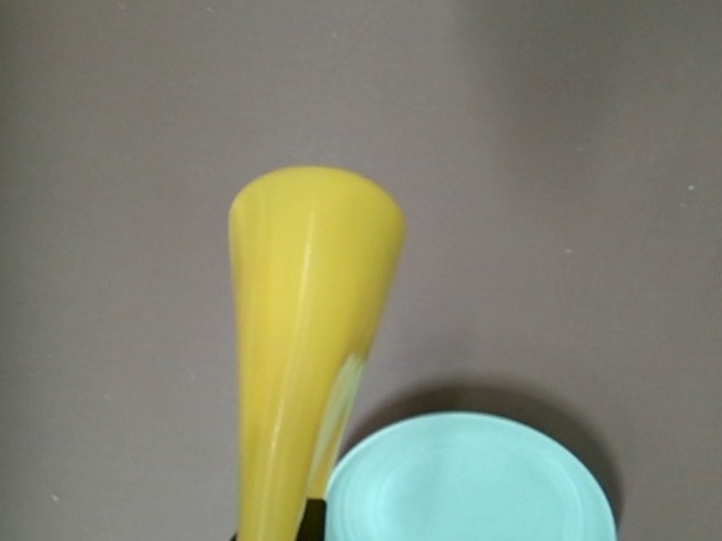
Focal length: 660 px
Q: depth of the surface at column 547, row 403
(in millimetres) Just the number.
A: 429
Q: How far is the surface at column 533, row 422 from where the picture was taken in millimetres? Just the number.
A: 434
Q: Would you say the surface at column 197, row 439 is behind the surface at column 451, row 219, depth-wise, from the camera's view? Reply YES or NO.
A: YES
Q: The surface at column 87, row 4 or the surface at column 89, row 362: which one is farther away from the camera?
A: surface at column 89, row 362
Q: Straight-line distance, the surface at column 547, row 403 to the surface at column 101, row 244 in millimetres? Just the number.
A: 313
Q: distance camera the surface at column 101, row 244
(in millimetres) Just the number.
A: 439
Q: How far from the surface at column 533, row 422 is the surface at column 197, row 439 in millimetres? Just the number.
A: 239
